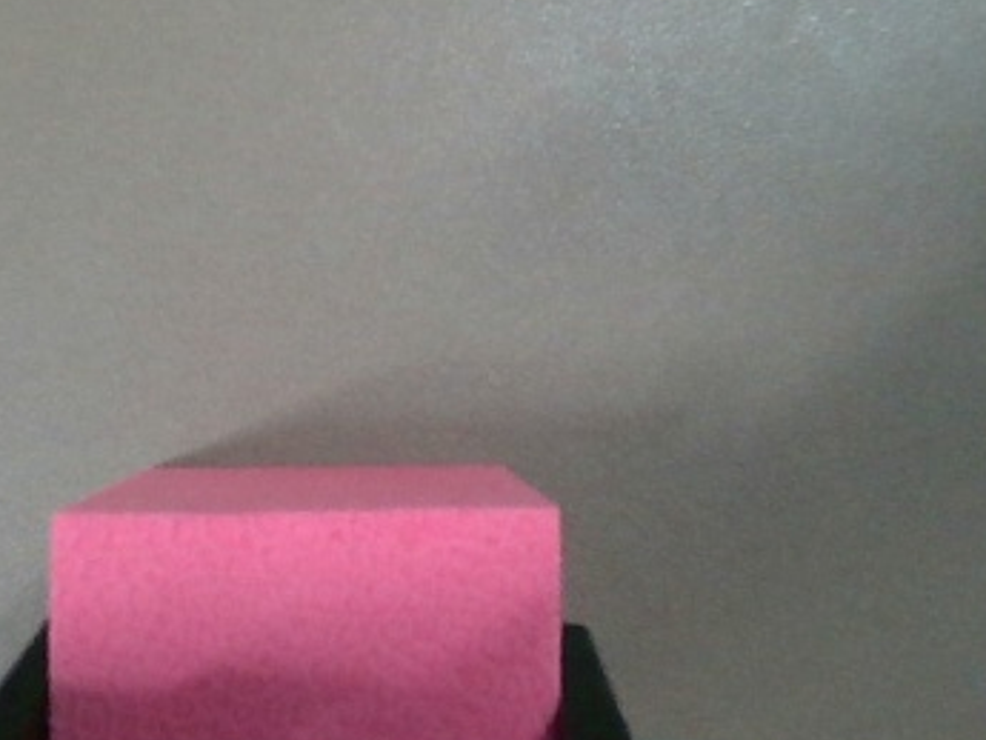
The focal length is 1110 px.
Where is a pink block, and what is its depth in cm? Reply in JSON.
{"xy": [304, 661], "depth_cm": 13.1}
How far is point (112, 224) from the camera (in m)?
0.194
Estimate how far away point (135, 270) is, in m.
0.193
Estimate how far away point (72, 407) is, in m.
0.191
